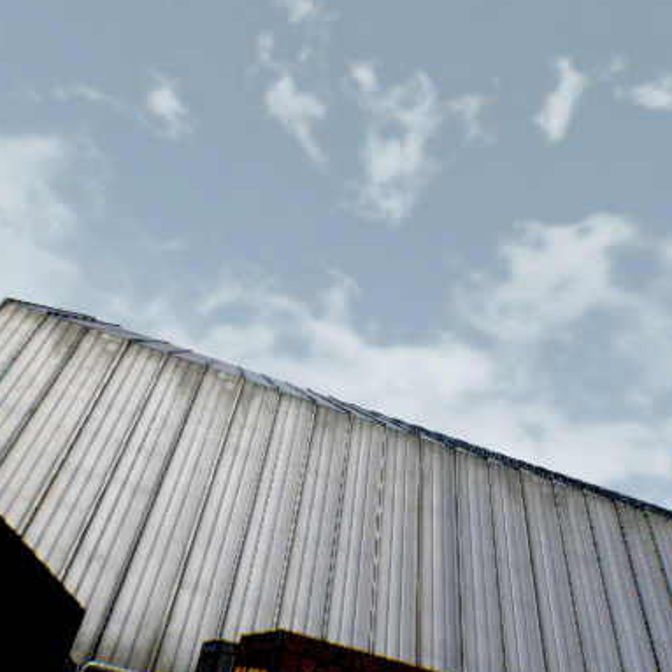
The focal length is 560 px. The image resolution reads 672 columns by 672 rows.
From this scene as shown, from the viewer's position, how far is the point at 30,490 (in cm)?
1592

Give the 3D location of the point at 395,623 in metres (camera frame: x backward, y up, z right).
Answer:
(-17.21, -8.57, 1.75)

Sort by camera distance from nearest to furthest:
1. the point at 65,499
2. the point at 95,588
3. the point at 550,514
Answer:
the point at 95,588
the point at 65,499
the point at 550,514

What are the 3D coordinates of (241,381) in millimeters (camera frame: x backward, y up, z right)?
(-20642, -1722, -3486)

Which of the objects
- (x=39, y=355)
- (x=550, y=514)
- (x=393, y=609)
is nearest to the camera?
(x=393, y=609)

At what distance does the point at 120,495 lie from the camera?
1668 centimetres

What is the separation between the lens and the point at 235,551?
1687 cm

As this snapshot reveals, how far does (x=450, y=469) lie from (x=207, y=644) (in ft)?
39.8

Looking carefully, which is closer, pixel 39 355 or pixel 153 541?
pixel 153 541

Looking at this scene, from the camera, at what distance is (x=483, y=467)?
2223 cm

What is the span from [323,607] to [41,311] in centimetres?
1362

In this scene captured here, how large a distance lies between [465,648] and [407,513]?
4.22m

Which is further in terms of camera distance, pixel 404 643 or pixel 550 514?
pixel 550 514

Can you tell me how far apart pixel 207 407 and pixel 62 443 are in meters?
4.64

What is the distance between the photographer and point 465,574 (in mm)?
19043

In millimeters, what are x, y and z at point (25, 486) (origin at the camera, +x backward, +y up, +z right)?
(-15924, -4271, -8726)

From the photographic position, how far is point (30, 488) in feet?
52.3

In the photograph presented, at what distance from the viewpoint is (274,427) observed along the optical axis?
20.1m

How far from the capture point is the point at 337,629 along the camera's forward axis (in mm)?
16517

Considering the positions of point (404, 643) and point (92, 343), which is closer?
point (404, 643)

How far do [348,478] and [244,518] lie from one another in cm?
397

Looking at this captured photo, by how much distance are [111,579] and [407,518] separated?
9.49 metres

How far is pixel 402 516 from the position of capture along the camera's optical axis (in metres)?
19.6
